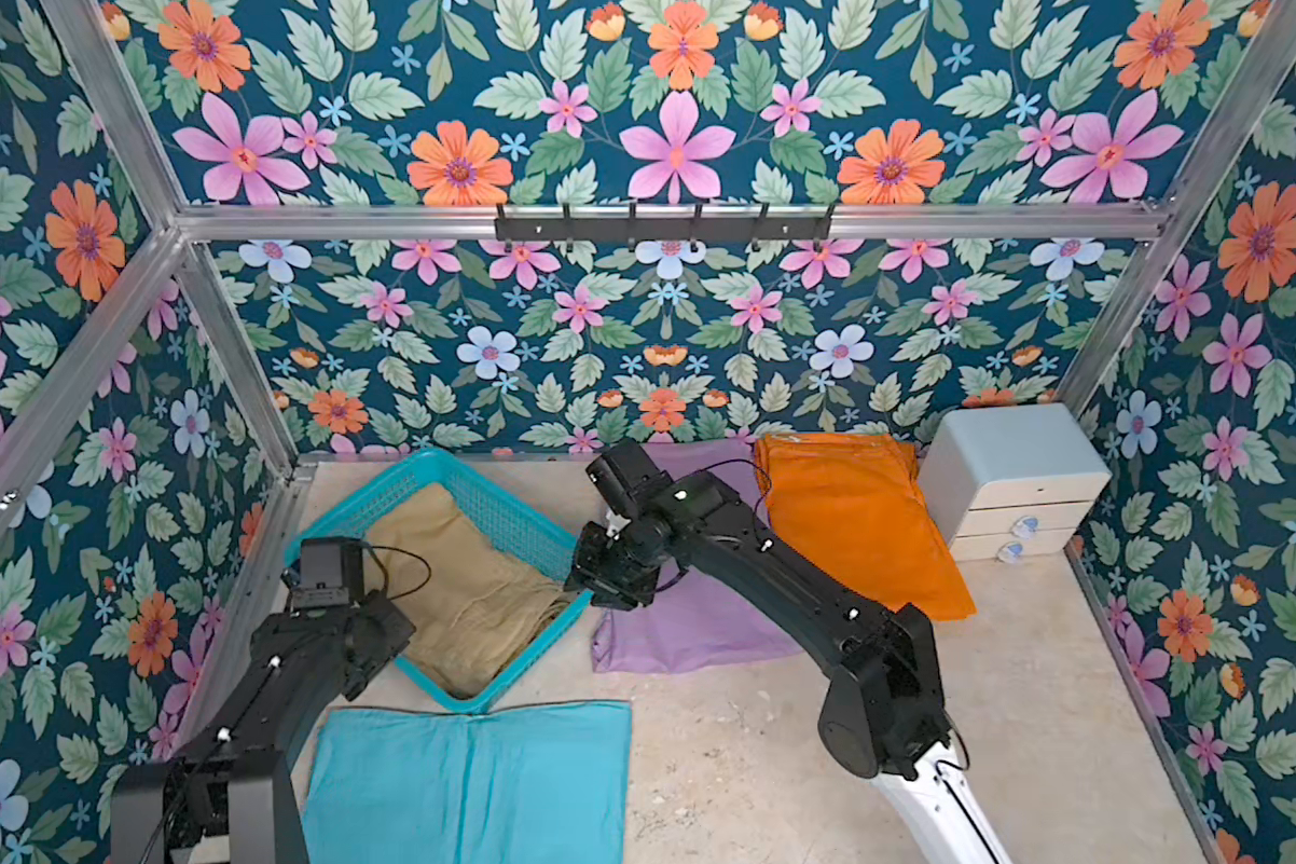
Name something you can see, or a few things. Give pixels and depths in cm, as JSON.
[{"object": "black hook rail", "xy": [632, 229], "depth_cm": 94.0}, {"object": "teal folded cloth", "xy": [514, 816], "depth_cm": 86.2}]
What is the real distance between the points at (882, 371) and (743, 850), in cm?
69.8
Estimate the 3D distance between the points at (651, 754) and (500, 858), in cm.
20.5
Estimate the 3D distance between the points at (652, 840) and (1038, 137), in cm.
89.9
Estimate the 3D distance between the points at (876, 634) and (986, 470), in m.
0.470
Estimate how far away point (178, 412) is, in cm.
100.3
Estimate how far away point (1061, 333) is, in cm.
109.8
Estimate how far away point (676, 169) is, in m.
0.923
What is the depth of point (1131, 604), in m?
1.057
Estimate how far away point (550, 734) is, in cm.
92.5
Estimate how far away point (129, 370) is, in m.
0.907
